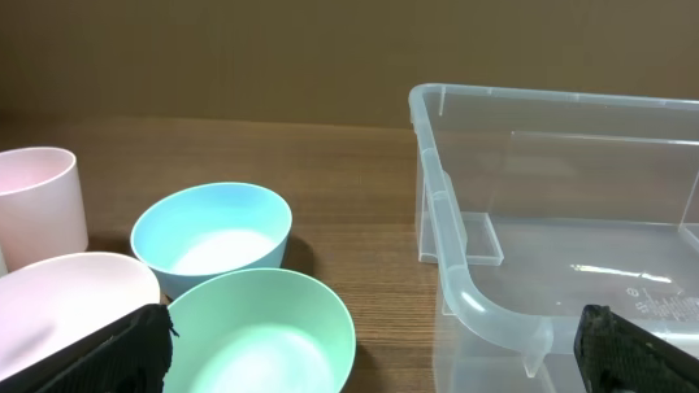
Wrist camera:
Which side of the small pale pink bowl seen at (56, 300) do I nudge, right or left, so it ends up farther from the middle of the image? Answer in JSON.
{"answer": "right"}
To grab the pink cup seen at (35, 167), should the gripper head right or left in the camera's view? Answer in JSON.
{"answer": "left"}
